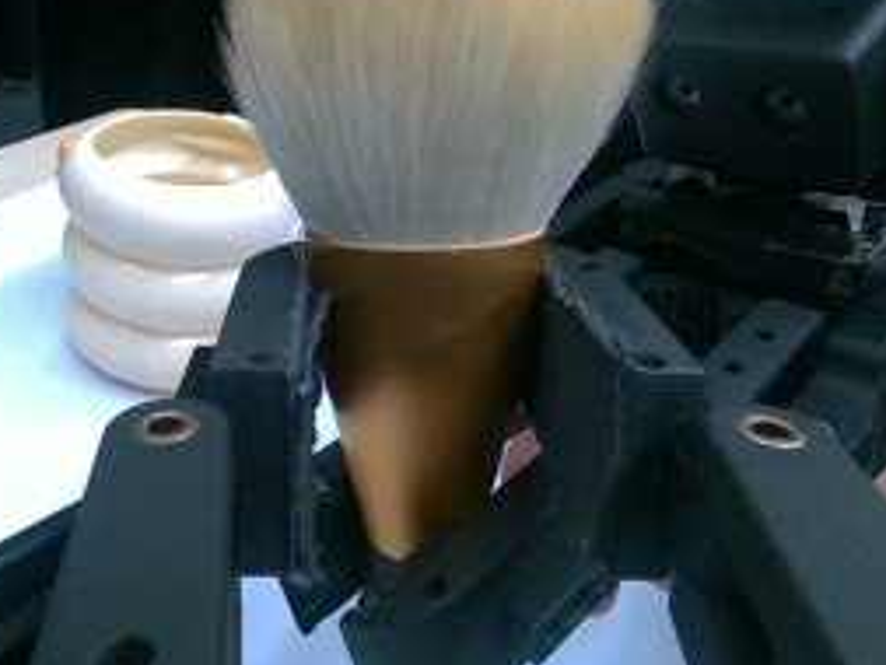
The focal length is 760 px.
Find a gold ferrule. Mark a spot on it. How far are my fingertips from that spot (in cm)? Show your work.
Where the fingertips would meet: pixel (418, 309), depth ≈ 11.4 cm
Gold ferrule: pixel (428, 337), depth ≈ 8.8 cm
Ahead = object depth - fingertip depth = 8.8 - 11.4 = -2.6 cm
Right of the fingertips ≈ -0.1 cm
Down from the fingertips ≈ 0.2 cm
Straight-line distance = √(ahead² + right² + down²) = √((-2.6)² + (-0.1)² + 0.2²) = 2.6 cm
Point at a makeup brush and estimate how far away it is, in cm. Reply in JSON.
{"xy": [439, 5], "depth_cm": 7.1}
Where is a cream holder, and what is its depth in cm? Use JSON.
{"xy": [148, 313], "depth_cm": 30.8}
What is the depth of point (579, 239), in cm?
16.7
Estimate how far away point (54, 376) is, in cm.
33.4
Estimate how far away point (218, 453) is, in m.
0.066
